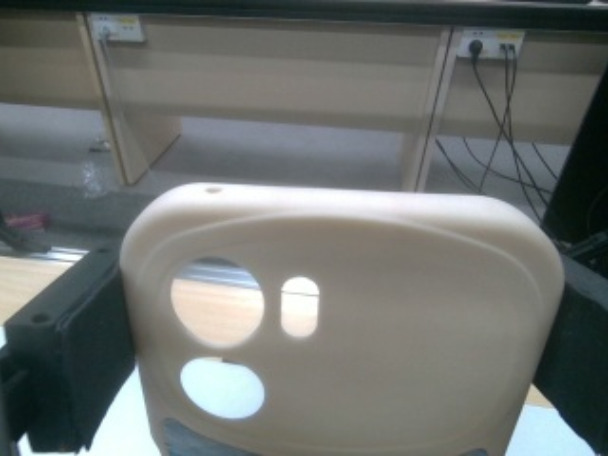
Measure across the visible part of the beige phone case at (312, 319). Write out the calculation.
True span ≈ 8.0 cm
Edge pixels: (132, 319), (551, 319)
Apparent span = 551 - 132 = 419 px
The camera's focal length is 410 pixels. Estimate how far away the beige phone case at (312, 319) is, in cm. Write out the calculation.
Distance = focal length · true span / apparent span = 410 · 8.0 / 419 = 7.8 cm
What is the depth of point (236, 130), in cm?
224.1
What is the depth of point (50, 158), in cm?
195.4
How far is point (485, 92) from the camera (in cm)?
130.0
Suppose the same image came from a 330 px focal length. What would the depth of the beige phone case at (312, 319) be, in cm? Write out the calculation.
Distance = focal length · true span / apparent span = 330 · 8.0 / 419 = 6.3 cm
